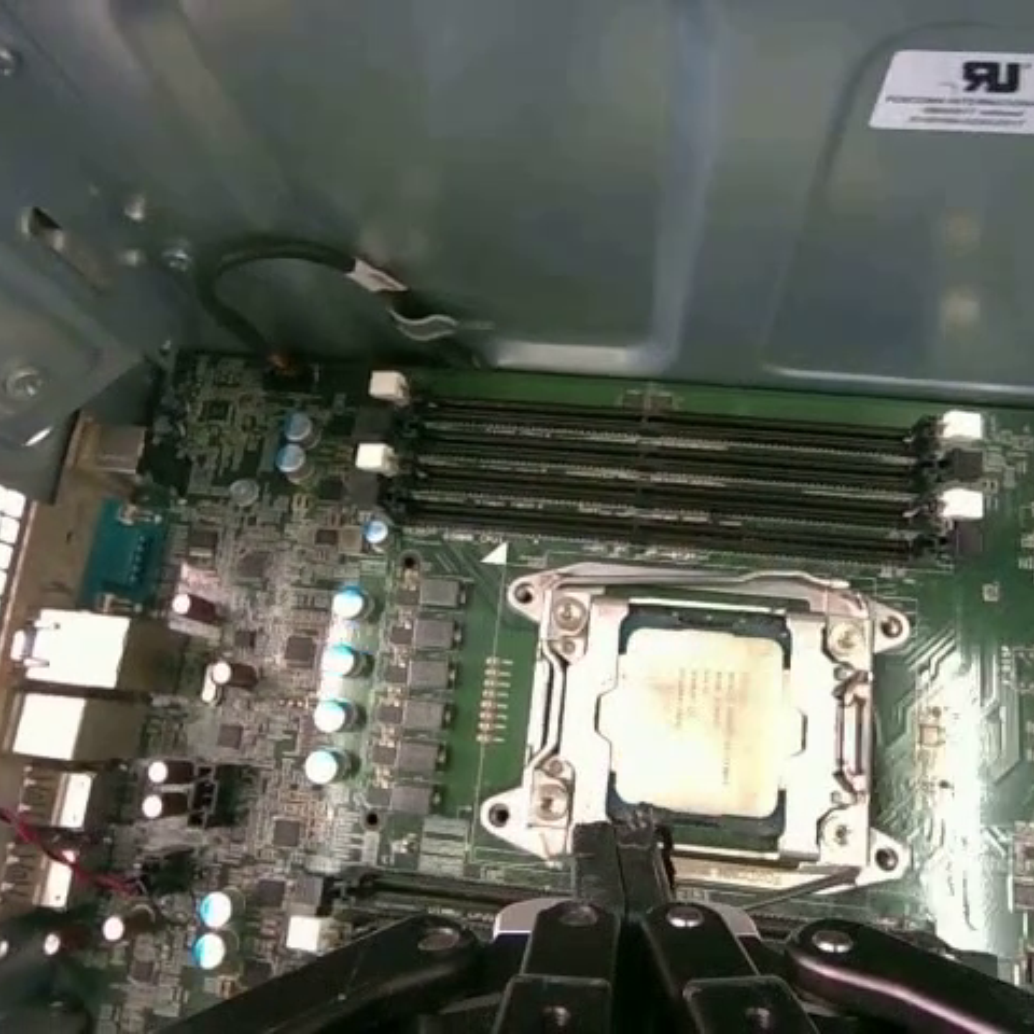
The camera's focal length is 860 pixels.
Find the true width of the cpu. 4.8cm or so.
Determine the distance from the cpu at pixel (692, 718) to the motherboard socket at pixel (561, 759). About 3.4cm.
